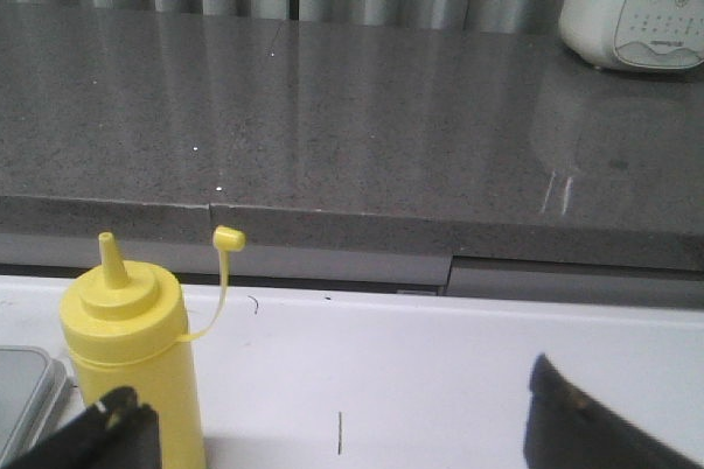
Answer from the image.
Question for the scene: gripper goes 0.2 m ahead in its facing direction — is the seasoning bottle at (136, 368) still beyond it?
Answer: Nope.
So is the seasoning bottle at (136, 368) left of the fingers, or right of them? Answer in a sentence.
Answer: Aligning the TCP with the seasoning bottle at (136, 368) requires a shift to the left.
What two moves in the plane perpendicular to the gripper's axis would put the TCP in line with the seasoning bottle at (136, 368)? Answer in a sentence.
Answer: To line the gripper up with the seasoning bottle at (136, 368) in its own frame, it should move 0.099 m to the left and 0.077 m down.
